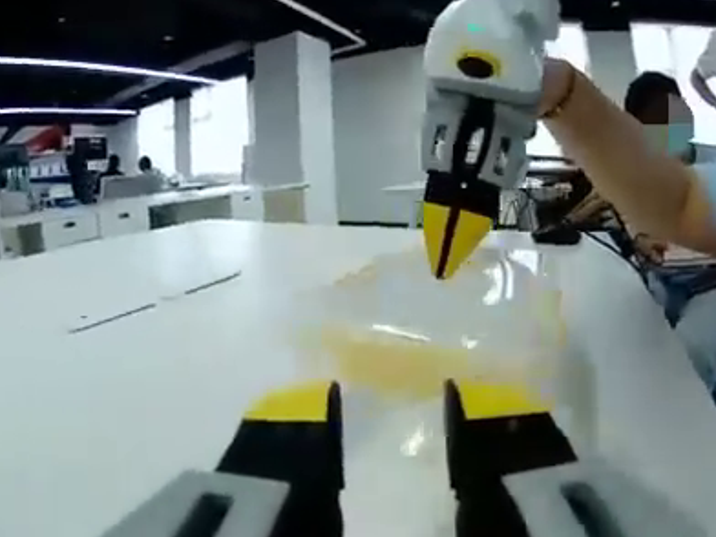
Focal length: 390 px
The depth of the point at (424, 441) is 0.21 m.
When the point at (245, 110) and the point at (654, 59) are compared by distance to the camera, the closer is the point at (654, 59).
Of the point at (168, 468) and the point at (243, 41), the one with the larger depth is the point at (243, 41).
Taking depth into account, the point at (424, 441) and the point at (229, 24) are 4.64 m apart.
The real-world distance between the point at (291, 152) and the point at (654, 59) is approximately 4.55 m.
The depth of the point at (291, 152) is 4.21 m.
